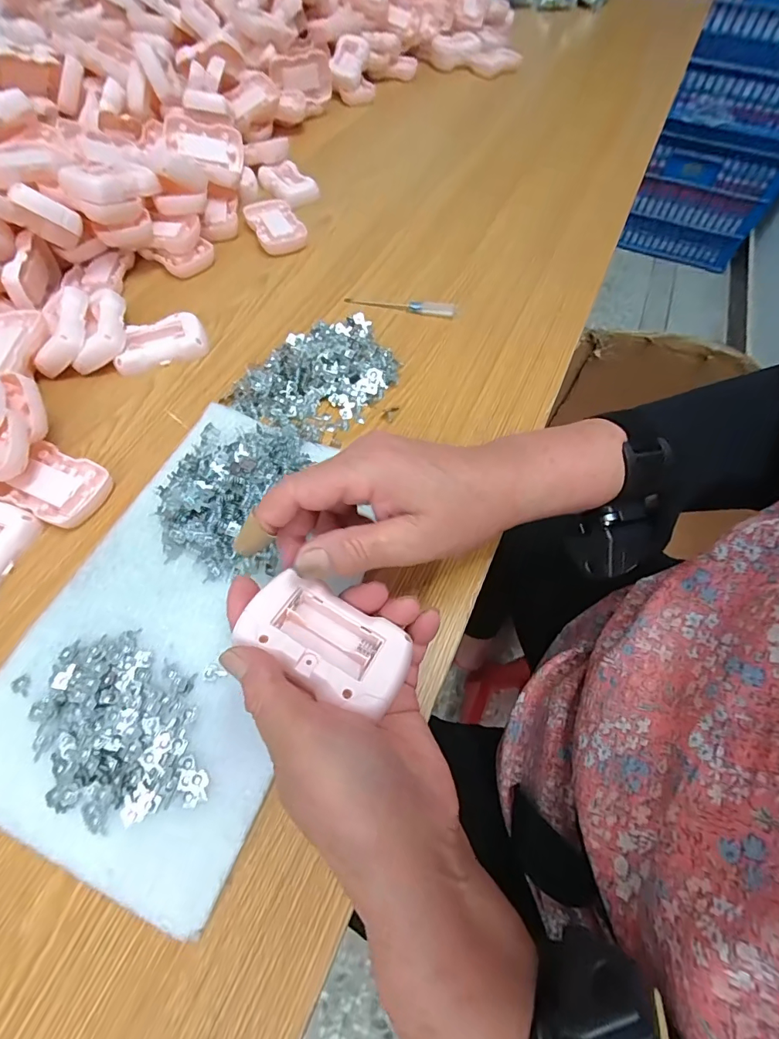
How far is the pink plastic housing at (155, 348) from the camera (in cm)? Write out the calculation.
Edge pixels: (113, 362), (208, 338)
Physical span parallel to the image plane ≈ 9.3 cm
Apparent span = √((208 − 113)² + (362 − 338)²) = 98 px
Focal length ≈ 440 px
Depth = focal length × physical span ÷ apparent span = 440 × 9.3 ÷ 98 = 41.8 cm
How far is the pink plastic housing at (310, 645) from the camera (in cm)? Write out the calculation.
Edge pixels: (248, 604), (401, 685)
Physical span parallel to the image plane ≈ 8.8 cm
Apparent span = √((401 − 248)² + (685 − 604)²) = 173 px
Depth = focal length × physical span ÷ apparent span = 440 × 8.8 ÷ 173 = 22.4 cm
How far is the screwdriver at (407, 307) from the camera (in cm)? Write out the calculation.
Edge pixels: (344, 301), (456, 312)
Physical span parallel to the image plane ≈ 11.8 cm
Apparent span = √((456 − 344)² + (312 − 301)²) = 113 px
Depth = focal length × physical span ÷ apparent span = 440 × 11.8 ÷ 113 = 45.9 cm
